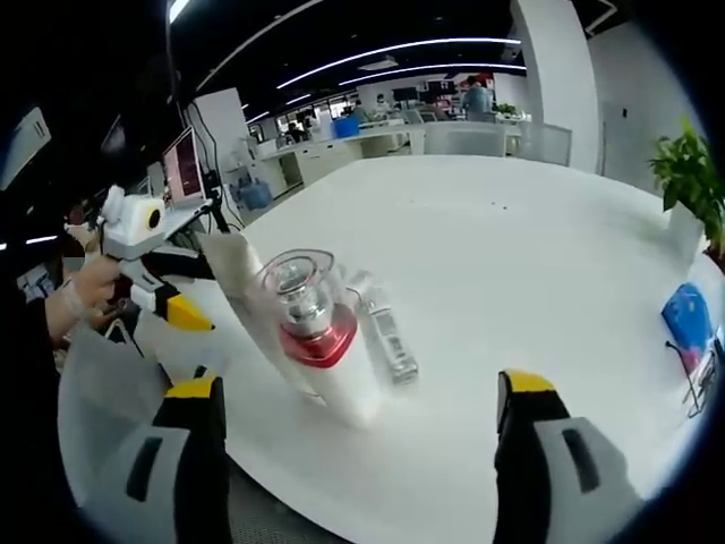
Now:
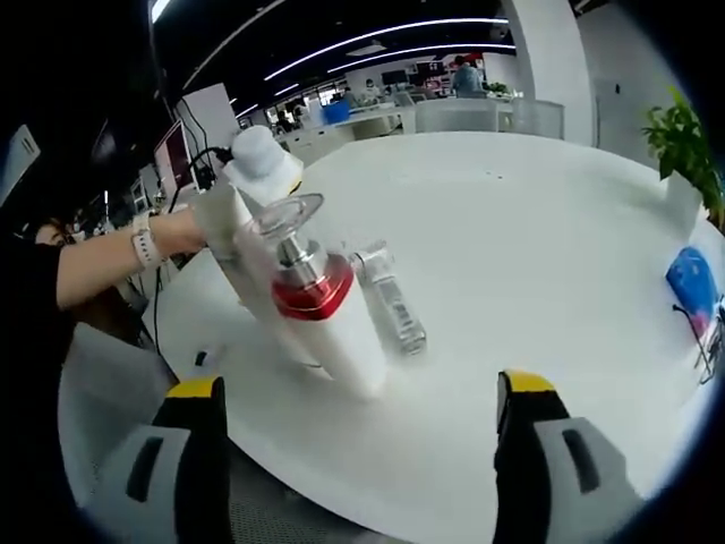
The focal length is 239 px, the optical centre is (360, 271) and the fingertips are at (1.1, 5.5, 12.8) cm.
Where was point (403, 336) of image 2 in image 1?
[397, 367]
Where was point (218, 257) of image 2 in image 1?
[226, 292]
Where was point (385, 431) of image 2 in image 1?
[379, 456]
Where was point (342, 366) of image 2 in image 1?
[341, 400]
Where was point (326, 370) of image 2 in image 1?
[325, 400]
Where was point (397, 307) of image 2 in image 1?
[391, 340]
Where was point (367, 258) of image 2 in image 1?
[364, 292]
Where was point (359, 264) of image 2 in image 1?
[356, 298]
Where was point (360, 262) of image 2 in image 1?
[357, 296]
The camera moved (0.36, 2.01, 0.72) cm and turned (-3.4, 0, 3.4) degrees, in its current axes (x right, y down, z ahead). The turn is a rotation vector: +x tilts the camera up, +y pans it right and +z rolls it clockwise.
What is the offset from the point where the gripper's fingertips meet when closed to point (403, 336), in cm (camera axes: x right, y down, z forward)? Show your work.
In image 1: (397, 367)
Lens distortion: too large to triangulate
Depth ≈ 19.5 cm
Right of the camera ≈ 3.7 cm
Down from the camera ≈ 5.5 cm
Offset = (right, down, depth) - fingertips = (3.7, 5.5, 19.5) - (1.1, 5.5, 12.8) = (2.6, 0.0, 6.7) cm
Would the fingertips close on that exact spot? no
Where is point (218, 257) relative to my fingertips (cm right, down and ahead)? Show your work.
In image 1: (226, 292)
Lens distortion: too large to triangulate
Depth ≈ 13.3 cm
Right of the camera ≈ -9.1 cm
Down from the camera ≈ -0.9 cm
Offset = (right, down, depth) - fingertips = (-9.1, -0.9, 13.3) - (1.1, 5.5, 12.8) = (-10.2, -6.4, 0.5) cm
Would the fingertips close on that exact spot? no
